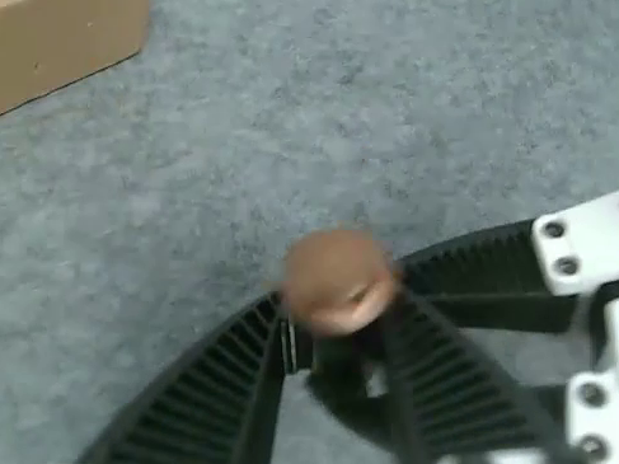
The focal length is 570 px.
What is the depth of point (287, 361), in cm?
11.8
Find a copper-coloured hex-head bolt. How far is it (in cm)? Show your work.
Pixel: (342, 282)
Endpoints: (284, 282), (398, 282)
Size in pixels = 398 - 284 = 114 px
True size: about 2.4 cm
Depth = focal length * true size / size in pixels = 570 * 2.4 / 114 = 12.0 cm
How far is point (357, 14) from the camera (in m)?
0.46
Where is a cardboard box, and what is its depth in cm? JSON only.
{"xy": [19, 43], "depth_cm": 28.1}
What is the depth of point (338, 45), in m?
0.43
